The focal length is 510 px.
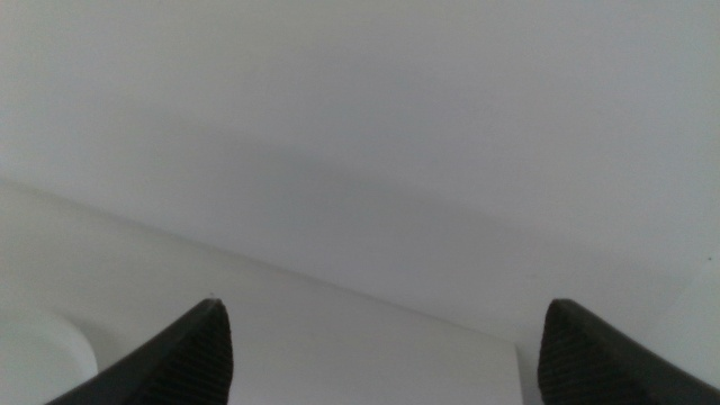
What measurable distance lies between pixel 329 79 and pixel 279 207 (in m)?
0.179

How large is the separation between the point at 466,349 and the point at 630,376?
1.968ft

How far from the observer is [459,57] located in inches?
20.08

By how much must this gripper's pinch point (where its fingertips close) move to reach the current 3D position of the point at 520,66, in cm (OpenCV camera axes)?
(15.9, -16.9, 38.6)

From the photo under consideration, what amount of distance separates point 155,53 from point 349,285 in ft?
1.202

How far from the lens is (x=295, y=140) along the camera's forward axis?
0.587m

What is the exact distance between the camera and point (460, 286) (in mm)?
650

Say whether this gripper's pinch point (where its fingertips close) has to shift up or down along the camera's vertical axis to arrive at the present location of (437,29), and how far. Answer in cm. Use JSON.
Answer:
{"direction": "up", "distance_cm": 20.4}

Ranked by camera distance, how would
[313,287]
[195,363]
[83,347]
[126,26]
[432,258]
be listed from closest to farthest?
[195,363], [83,347], [126,26], [432,258], [313,287]

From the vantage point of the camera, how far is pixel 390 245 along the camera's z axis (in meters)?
0.638

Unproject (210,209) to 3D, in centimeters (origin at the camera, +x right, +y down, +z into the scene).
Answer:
(-18.2, 0.6, 65.6)

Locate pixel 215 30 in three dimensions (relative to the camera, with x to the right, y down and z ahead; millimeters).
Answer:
(-145, -184, 539)

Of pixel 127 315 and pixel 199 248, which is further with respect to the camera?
pixel 199 248

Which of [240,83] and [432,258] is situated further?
[432,258]

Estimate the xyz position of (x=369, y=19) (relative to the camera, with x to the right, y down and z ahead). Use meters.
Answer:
(0.017, -0.184, 0.506)

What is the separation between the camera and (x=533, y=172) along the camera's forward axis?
557mm

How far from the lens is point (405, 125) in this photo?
556mm

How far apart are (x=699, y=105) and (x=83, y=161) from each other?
69.6 centimetres

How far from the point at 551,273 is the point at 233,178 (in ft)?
1.329

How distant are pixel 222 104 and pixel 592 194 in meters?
0.423

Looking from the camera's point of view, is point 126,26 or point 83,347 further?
point 126,26

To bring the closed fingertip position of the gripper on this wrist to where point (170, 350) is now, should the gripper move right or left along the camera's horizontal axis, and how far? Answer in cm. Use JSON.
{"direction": "left", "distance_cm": 4.0}

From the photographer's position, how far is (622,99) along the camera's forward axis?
0.503 metres

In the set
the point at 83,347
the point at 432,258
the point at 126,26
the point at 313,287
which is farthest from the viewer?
the point at 313,287

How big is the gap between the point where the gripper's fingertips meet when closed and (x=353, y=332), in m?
0.526

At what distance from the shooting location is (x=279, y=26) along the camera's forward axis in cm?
52.5

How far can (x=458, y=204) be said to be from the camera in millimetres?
593
